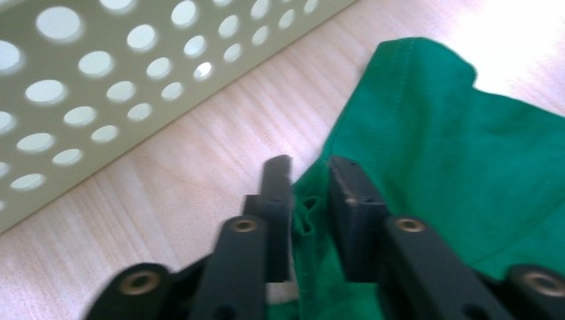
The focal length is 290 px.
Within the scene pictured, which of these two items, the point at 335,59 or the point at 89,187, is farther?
the point at 335,59

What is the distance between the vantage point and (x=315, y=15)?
0.474ft

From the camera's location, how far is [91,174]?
0.124 metres

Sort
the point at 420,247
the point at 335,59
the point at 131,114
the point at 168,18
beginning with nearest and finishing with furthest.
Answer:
the point at 420,247
the point at 168,18
the point at 131,114
the point at 335,59

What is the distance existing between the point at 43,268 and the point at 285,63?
0.457 ft

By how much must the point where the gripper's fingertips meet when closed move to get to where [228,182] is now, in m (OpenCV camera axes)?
(-0.033, 0.003, 0.017)

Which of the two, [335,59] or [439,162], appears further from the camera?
[335,59]

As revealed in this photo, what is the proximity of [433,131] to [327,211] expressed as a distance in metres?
0.061

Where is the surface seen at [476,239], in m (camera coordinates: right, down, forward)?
(0.071, 0.029, 0.106)

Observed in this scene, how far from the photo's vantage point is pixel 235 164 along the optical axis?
0.132 m

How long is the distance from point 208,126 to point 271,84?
3.7 centimetres

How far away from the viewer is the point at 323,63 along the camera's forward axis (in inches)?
5.95

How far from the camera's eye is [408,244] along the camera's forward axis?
6.2 cm

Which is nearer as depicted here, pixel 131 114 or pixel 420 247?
pixel 420 247

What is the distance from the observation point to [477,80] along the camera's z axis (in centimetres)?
15.3

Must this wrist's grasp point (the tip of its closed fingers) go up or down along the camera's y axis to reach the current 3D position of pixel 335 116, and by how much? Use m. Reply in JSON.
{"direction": "up", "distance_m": 0.028}

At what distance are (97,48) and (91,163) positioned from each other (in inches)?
2.27

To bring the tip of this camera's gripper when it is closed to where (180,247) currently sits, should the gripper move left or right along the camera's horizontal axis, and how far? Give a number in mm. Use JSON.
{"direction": "left", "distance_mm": 51}

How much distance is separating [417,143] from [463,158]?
2.0 cm

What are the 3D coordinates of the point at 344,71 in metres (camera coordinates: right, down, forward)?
(0.032, -0.046, 0.151)

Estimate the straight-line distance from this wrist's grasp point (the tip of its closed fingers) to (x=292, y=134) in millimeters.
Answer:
32

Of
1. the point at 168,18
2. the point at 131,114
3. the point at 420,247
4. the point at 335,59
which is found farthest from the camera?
the point at 335,59

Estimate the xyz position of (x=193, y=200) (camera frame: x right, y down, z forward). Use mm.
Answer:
(-38, 17, 126)

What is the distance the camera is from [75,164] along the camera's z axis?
11.2cm

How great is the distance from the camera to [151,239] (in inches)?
4.73

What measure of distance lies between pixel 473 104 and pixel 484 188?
0.041 m

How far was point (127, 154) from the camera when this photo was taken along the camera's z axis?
0.131 meters
